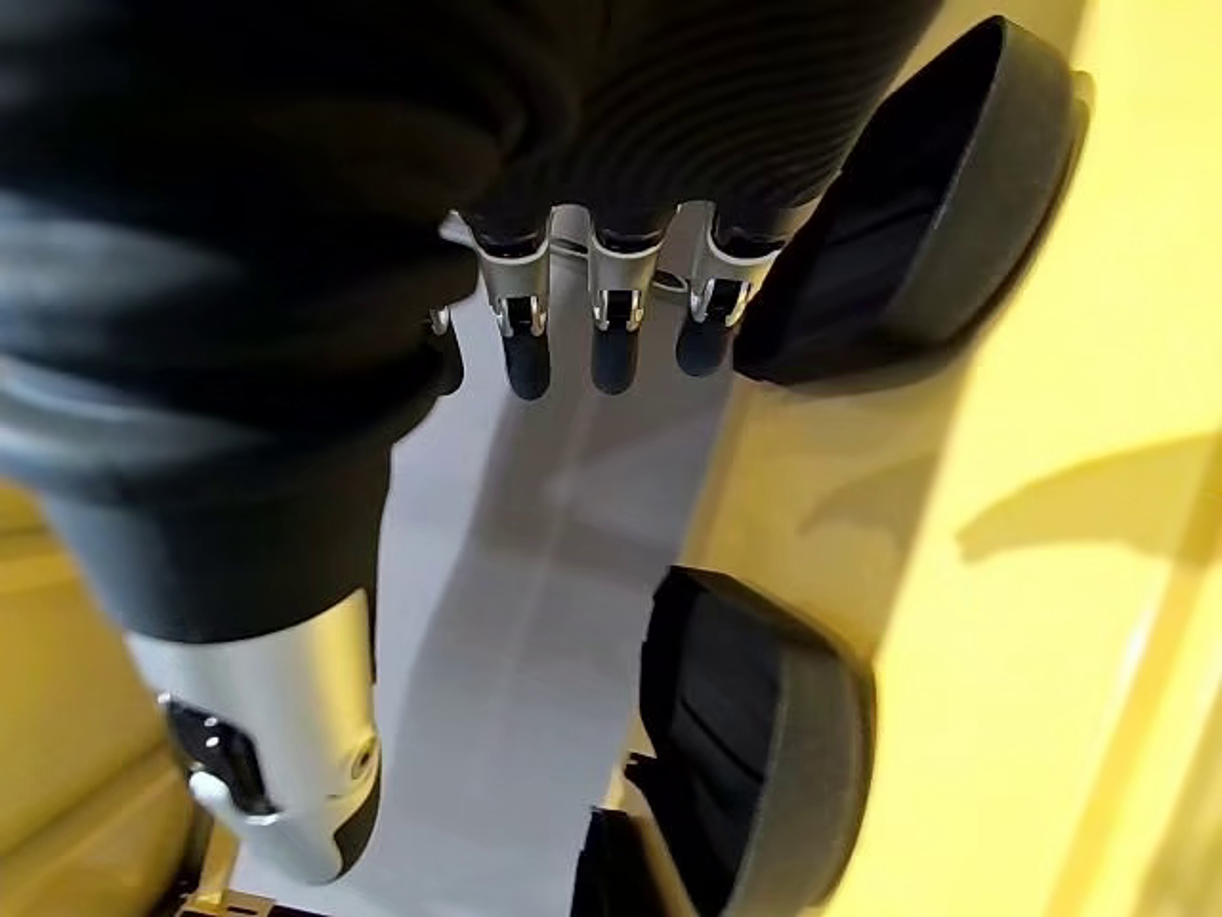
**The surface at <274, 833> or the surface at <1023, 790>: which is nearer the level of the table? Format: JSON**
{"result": "surface at <1023, 790>"}

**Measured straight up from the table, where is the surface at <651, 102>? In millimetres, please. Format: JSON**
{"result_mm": 172}

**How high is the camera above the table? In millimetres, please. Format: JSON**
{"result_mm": 175}

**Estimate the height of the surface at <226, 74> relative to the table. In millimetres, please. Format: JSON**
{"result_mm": 202}

